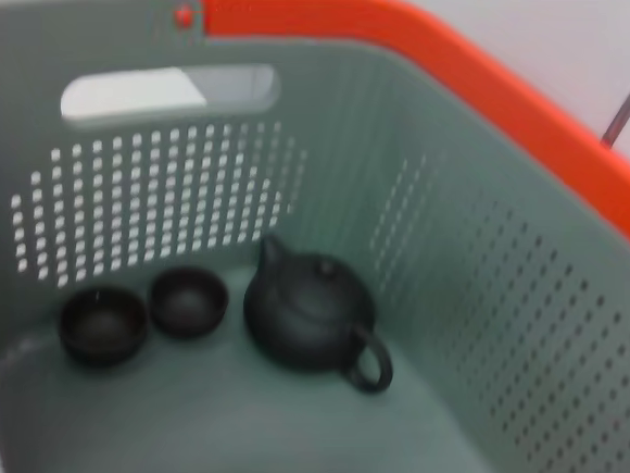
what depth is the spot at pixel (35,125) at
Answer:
30.9 cm.
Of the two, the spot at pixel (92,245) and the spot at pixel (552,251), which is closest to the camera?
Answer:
The spot at pixel (552,251).
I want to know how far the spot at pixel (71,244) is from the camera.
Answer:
36.1 cm.
